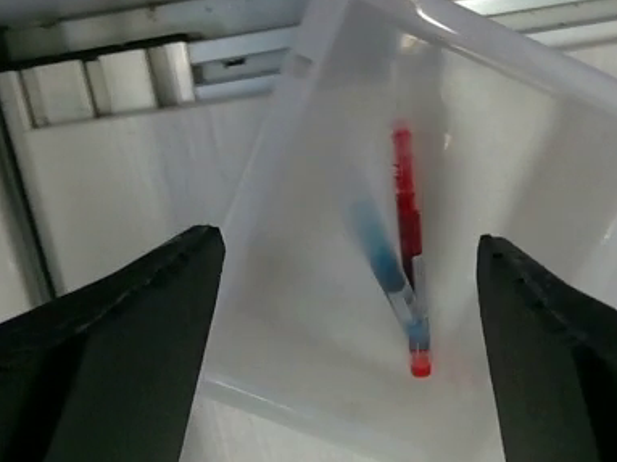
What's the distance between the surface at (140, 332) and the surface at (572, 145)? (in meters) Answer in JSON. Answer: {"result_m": 0.179}
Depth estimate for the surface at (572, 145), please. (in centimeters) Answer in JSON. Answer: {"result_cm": 22.6}
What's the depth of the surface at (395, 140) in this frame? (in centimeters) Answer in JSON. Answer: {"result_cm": 26.0}
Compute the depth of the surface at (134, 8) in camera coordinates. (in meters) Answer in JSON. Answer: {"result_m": 0.284}
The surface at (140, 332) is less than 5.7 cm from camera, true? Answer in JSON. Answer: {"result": false}
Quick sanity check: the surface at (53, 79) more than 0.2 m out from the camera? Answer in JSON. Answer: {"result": true}
